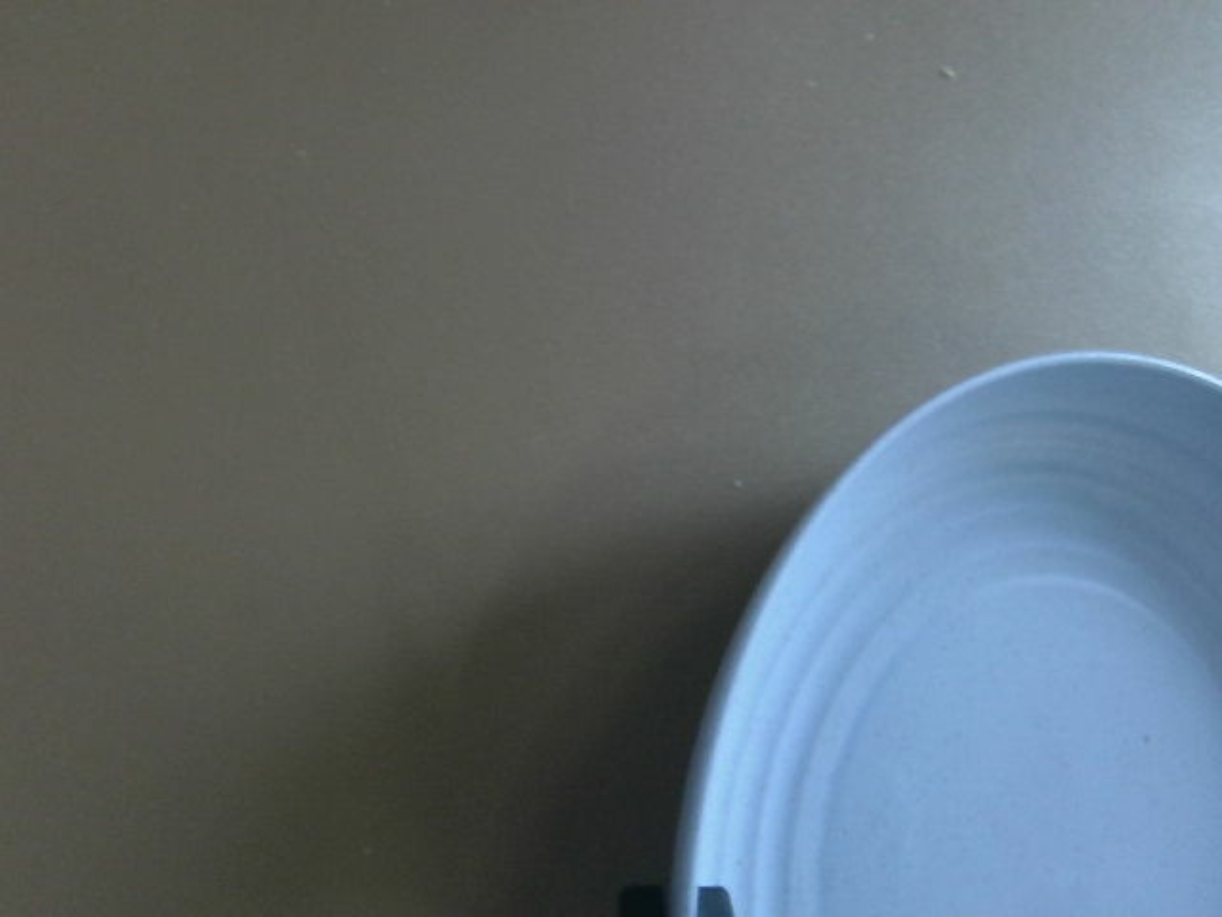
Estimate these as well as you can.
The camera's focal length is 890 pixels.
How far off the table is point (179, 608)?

around 0.000 m

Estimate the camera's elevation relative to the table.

around 0.175 m

